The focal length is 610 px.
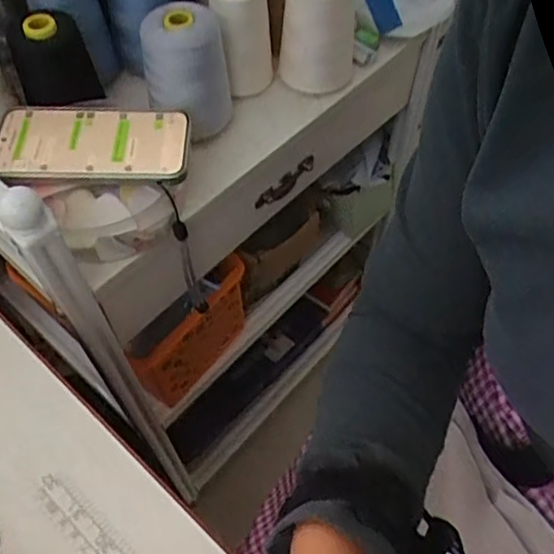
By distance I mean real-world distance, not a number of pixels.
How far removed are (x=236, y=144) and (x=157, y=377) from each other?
0.277 m

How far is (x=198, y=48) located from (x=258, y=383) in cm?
66.7

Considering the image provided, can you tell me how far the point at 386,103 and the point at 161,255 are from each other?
349mm

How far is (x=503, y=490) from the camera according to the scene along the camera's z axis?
432mm

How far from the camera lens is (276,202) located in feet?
2.114

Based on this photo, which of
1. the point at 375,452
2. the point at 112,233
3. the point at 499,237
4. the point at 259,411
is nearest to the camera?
the point at 499,237

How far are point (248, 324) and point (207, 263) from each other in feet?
0.671

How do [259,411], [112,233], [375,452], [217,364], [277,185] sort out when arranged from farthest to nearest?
[259,411]
[217,364]
[277,185]
[112,233]
[375,452]

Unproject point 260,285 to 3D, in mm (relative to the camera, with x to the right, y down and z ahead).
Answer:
(-21, 11, 811)

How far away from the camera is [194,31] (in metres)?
0.497

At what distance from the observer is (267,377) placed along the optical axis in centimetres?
106.0

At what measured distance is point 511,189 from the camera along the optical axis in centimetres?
26.7

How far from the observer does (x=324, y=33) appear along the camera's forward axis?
55.2 cm

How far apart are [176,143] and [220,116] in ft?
0.281

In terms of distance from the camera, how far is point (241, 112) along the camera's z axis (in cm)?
59.1

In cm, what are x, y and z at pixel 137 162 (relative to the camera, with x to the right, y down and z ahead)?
(-10.7, -8.8, 47.1)

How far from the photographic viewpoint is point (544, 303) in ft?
0.891

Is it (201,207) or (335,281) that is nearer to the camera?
(201,207)

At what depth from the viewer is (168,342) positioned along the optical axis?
24.99 inches

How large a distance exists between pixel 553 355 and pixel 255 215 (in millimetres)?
393

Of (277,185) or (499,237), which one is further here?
(277,185)

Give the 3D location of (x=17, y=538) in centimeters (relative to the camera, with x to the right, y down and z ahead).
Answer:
(-14.7, 14.8, 35.5)

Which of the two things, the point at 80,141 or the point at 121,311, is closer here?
the point at 80,141
